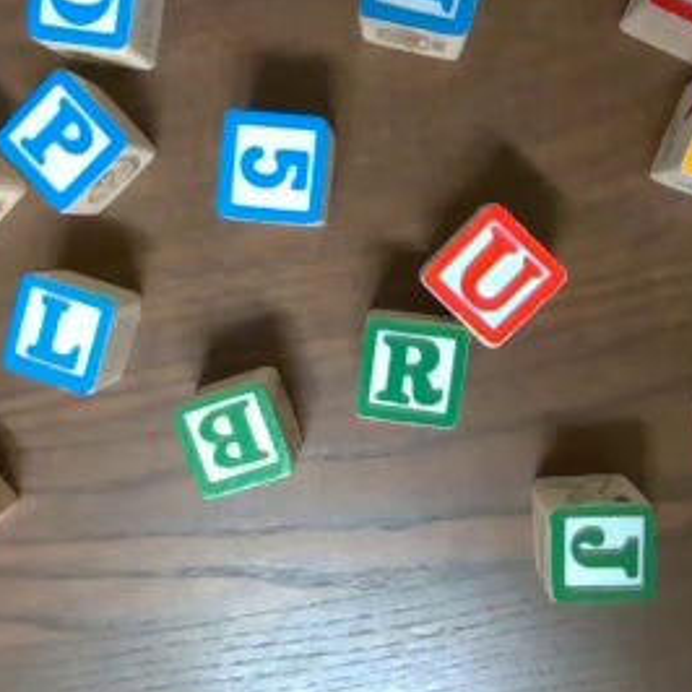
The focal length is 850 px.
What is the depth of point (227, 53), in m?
0.26
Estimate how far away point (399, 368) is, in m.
0.24
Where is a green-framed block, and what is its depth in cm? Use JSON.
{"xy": [414, 373], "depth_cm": 24.5}
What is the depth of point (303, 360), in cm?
27.9
